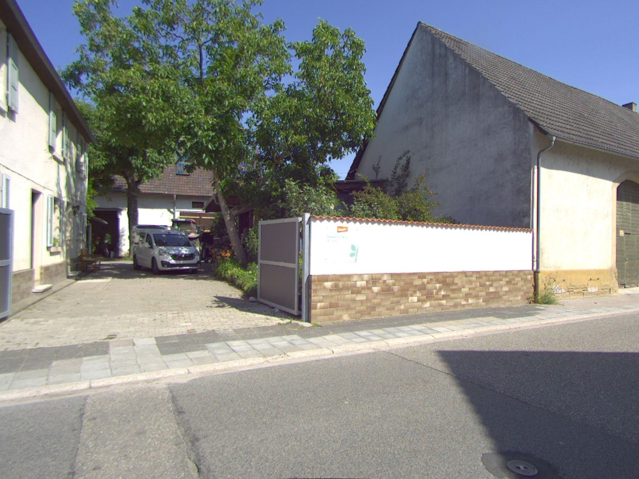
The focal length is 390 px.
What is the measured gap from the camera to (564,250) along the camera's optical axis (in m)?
11.5

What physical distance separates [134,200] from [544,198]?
23.5 metres

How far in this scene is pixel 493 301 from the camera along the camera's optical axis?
9698 mm

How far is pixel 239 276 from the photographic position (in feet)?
37.4

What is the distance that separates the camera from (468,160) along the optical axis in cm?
1257

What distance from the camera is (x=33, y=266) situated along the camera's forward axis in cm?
1058

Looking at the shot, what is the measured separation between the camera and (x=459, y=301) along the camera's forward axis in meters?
9.17

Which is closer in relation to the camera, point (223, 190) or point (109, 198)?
point (223, 190)

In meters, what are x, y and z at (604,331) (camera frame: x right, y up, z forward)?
(5.11, -1.59, 6.95)

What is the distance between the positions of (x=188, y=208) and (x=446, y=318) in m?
27.7

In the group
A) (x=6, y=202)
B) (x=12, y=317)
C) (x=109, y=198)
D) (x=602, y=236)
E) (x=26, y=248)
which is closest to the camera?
(x=12, y=317)

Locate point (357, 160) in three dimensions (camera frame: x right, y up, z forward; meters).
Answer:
(1.81, 3.63, 18.81)

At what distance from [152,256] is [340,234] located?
10517 mm

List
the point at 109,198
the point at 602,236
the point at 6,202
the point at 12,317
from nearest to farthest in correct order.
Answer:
the point at 12,317 → the point at 6,202 → the point at 602,236 → the point at 109,198

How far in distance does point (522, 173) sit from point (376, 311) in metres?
6.15

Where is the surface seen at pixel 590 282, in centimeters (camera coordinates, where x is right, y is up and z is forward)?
(855, -130, 1221)

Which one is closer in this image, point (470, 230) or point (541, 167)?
point (470, 230)

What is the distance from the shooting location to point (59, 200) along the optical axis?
1285cm

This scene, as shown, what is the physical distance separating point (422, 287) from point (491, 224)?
4.45 m

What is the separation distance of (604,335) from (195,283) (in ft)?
34.3

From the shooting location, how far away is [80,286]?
11055 mm

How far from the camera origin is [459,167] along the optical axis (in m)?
12.9

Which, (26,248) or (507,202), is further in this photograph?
(507,202)
